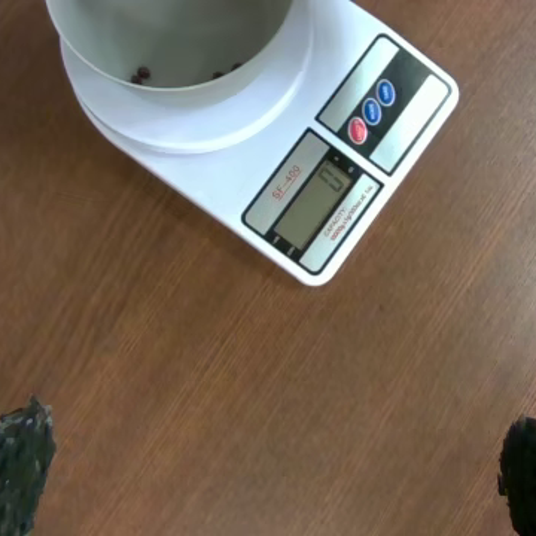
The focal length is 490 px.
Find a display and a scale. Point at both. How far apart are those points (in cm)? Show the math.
Display: pixel (325, 188), depth ≈ 28.0 cm
Scale: pixel (289, 157), depth ≈ 27.8 cm
Gap in the image plane ≈ 2.7 cm
Depth gap = 28.0 - 27.8 = 0.2 cm
Total distance = √(gap in the image plane² + depth gap²) = √(2.7² + 0.2²) = 2.7 cm
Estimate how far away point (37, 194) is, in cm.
29.9
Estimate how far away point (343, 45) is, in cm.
28.5
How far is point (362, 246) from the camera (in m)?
0.294
